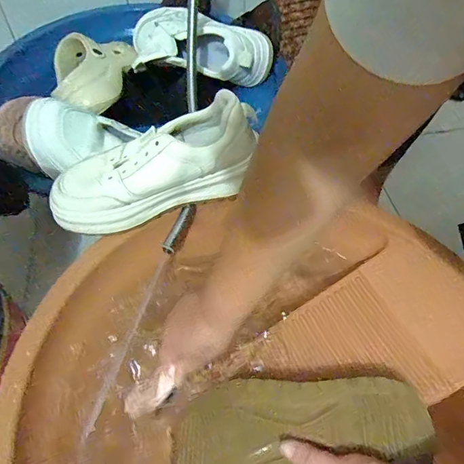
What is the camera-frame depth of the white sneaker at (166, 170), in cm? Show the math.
Opposite edges: (51, 214), (252, 113)
Actual size parallel to the image plane ≈ 25.4 cm
Apparent size = √((252 - 51)² + (214 - 113)²) = 225 px
Focal length ≈ 390 px
Depth = focal length · actual size / apparent size = 390 · 25.4 / 225 = 44.0 cm
